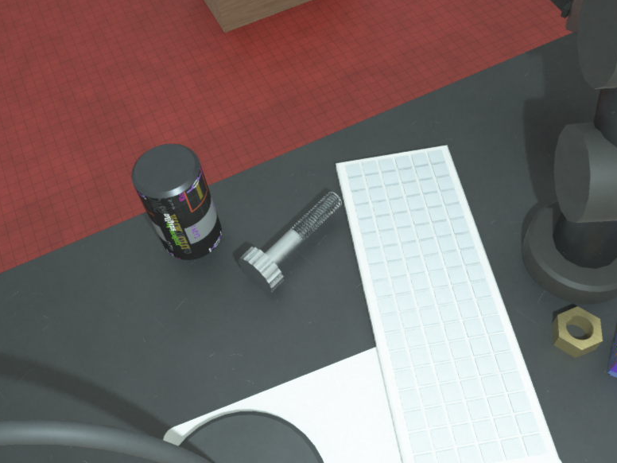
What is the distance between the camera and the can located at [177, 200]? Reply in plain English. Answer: The depth of the can located at [177, 200] is 23.6 inches.
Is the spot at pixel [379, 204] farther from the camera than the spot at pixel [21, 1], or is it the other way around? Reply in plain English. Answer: Measured from the camera, the farther of the spot at pixel [379, 204] and the spot at pixel [21, 1] is the spot at pixel [21, 1].
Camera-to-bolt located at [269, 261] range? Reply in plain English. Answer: The bolt located at [269, 261] sits 24.8 inches from the camera.
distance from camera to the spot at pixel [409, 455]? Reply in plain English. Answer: In this image, the depth of the spot at pixel [409, 455] is roughly 21.7 inches.
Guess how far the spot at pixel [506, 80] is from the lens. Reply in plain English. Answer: From the viewpoint of this photo, the spot at pixel [506, 80] is 31.5 inches away.
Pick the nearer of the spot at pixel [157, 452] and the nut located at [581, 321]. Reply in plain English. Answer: Measured from the camera, the closer of the spot at pixel [157, 452] and the nut located at [581, 321] is the spot at pixel [157, 452].
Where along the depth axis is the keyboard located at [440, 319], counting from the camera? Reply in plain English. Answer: The keyboard located at [440, 319] lies at roughly 24.3 inches from the camera.
